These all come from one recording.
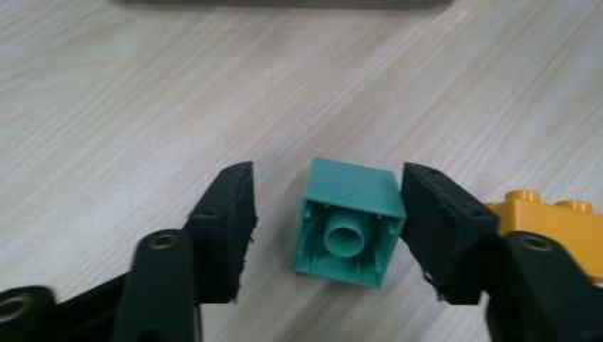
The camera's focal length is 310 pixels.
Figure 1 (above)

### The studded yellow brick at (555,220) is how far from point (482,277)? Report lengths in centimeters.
4.2 cm

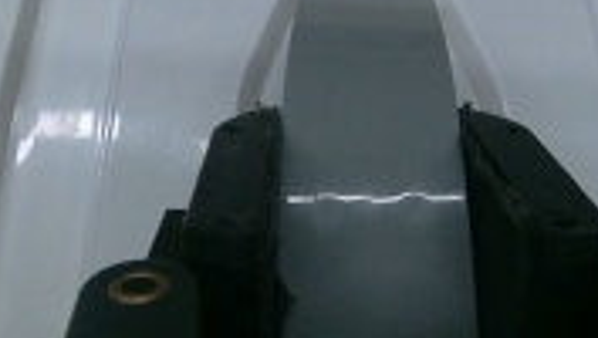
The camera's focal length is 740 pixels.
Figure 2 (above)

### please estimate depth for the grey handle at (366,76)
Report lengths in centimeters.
11.2 cm

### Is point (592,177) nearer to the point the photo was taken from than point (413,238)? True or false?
false

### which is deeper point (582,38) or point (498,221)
point (582,38)

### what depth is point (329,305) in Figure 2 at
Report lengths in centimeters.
8.9 cm

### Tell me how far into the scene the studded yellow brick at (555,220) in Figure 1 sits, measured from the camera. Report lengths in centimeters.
9.1 cm

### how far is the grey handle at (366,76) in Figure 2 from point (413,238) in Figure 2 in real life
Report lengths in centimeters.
3.1 cm

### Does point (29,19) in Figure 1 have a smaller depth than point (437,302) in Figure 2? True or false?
false

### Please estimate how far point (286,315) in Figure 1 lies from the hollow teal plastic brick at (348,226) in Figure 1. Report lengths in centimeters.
4.9 cm

